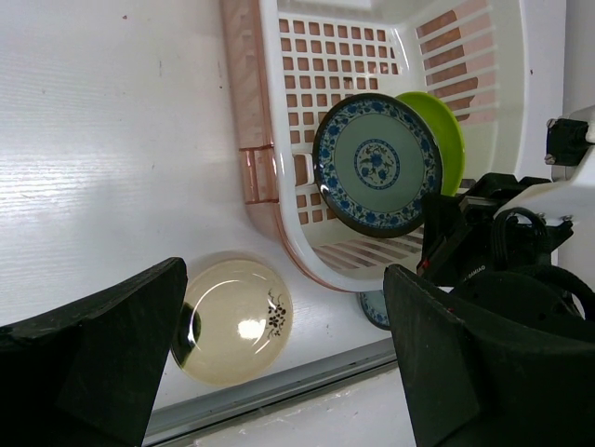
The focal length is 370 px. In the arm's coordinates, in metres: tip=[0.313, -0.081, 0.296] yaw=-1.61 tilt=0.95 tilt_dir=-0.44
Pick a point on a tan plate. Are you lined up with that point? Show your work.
Tan plate: pixel (236, 317)
Spot straight below the gripper: (166, 231)
Offset right in the picture ≈ 0.080 m
Offset up in the picture ≈ -0.105 m
Picture right, in the arm's axes = (cos(yaw), sin(yaw)) = (cos(-1.61), sin(-1.61)) = (-0.039, -0.999)
Picture up, in the arm's axes = (-sin(yaw), cos(yaw)) = (0.999, -0.039)
Move = offset right × picture right + offset up × picture up = 0.080 × (-0.039, -0.999) + (-0.105) × (0.999, -0.039) = (-0.108, -0.076) m
New position = tip + move = (0.313, -0.081) + (-0.108, -0.076) = (0.205, -0.157) m
Length of the move = √((-0.108)² + (-0.076)²) = 0.132 m
Lined up (within 0.02 m)? 0.132 ≥ 0.02, so no
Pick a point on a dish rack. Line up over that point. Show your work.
Dish rack: pixel (302, 55)
Spot straight below the gripper: (166, 231)
Offset right in the picture ≈ 0.157 m
Offset up in the picture ≈ 0.216 m
Picture right, in the arm's axes = (cos(yaw), sin(yaw)) = (cos(-1.61), sin(-1.61)) = (-0.039, -0.999)
Picture up, in the arm's axes = (-sin(yaw), cos(yaw)) = (0.999, -0.039)
Move = offset right × picture right + offset up × picture up = 0.157 × (-0.039, -0.999) + 0.216 × (0.999, -0.039) = (0.210, -0.165) m
New position = tip + move = (0.313, -0.081) + (0.210, -0.165) = (0.523, -0.246) m
Length of the move = √(0.210² + (-0.165)²) = 0.267 m
Lined up already (within 0.02 m)? 0.267 ≥ 0.02, so no
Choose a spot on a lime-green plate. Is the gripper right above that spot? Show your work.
Lime-green plate: pixel (434, 112)
Spot straight below the gripper: (166, 231)
Offset right in the picture ≈ 0.262 m
Offset up in the picture ≈ 0.135 m
Picture right, in the arm's axes = (cos(yaw), sin(yaw)) = (cos(-1.61), sin(-1.61)) = (-0.039, -0.999)
Picture up, in the arm's axes = (-sin(yaw), cos(yaw)) = (0.999, -0.039)
Move = offset right × picture right + offset up × picture up = 0.262 × (-0.039, -0.999) + 0.135 × (0.999, -0.039) = (0.125, -0.267) m
New position = tip + move = (0.313, -0.081) + (0.125, -0.267) = (0.438, -0.348) m
Length of the move = √(0.125² + (-0.267)²) = 0.295 m
Lined up (within 0.02 m)? 0.295 ≥ 0.02, so no
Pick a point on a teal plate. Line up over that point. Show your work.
Teal plate: pixel (375, 154)
Spot straight below the gripper: (166, 231)
Offset right in the picture ≈ 0.188 m
Offset up in the picture ≈ 0.083 m
Picture right, in the arm's axes = (cos(yaw), sin(yaw)) = (cos(-1.61), sin(-1.61)) = (-0.039, -0.999)
Picture up, in the arm's axes = (-sin(yaw), cos(yaw)) = (0.999, -0.039)
Move = offset right × picture right + offset up × picture up = 0.188 × (-0.039, -0.999) + 0.083 × (0.999, -0.039) = (0.076, -0.191) m
New position = tip + move = (0.313, -0.081) + (0.076, -0.191) = (0.389, -0.272) m
Length of the move = √(0.076² + (-0.191)²) = 0.206 m
Lined up already (within 0.02 m)? 0.206 ≥ 0.02, so no
